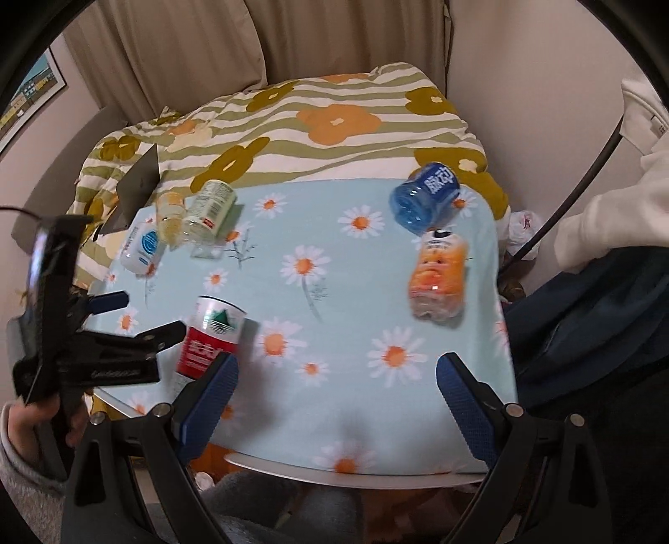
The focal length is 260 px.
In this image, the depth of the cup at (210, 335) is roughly 236 mm.
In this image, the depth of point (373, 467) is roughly 208 mm.
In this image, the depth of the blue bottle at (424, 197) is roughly 277 mm.
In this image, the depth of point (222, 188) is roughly 342 mm.
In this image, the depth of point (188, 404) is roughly 74 mm.
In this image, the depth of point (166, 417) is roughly 66 mm.
